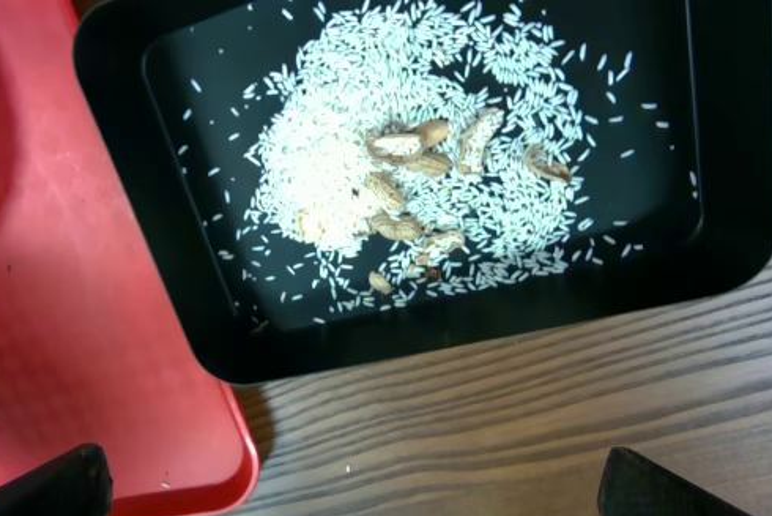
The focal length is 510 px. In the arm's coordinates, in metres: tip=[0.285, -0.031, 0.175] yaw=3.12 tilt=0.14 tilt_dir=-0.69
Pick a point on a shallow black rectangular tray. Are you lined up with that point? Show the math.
Shallow black rectangular tray: at (703, 41)
Where the gripper would land: (395, 237)
Error right in the picture: about 0.126 m
Error up in the picture: about 0.090 m
Picture right, in the arm's axes = (cos(yaw), sin(yaw)) = (cos(3.12), sin(3.12)) = (-1.000, 0.022)
Picture up, in the arm's axes = (-sin(yaw), cos(yaw)) = (-0.022, -1.000)
Move = error right * picture right + error up * picture up = 0.126 * (-1.000, 0.022) + 0.090 * (-0.022, -1.000) = (-0.128, -0.087) m
New position = tip + move = (0.285, -0.031) + (-0.128, -0.087) = (0.157, -0.118) m
Distance to move = sqrt((-0.128)^2 + (-0.087)^2) = 0.155 m
Lined up (within 0.02 m)? 0.155 >= 0.02, so no
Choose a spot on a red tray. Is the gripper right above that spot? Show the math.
Red tray: at (24, 360)
Where the gripper would land: (395, 237)
Error right in the picture: about -0.238 m
Error up in the picture: about -0.093 m
Picture right, in the arm's axes = (cos(yaw), sin(yaw)) = (cos(3.12), sin(3.12)) = (-1.000, 0.022)
Picture up, in the arm's axes = (-sin(yaw), cos(yaw)) = (-0.022, -1.000)
Move = error right * picture right + error up * picture up = -0.238 * (-1.000, 0.022) + (-0.093) * (-0.022, -1.000) = (0.240, 0.088) m
New position = tip + move = (0.285, -0.031) + (0.240, 0.088) = (0.525, 0.057) m
Distance to move = sqrt(0.240^2 + 0.088^2) = 0.256 m
Lined up (within 0.02 m)? 0.256 >= 0.02, so no
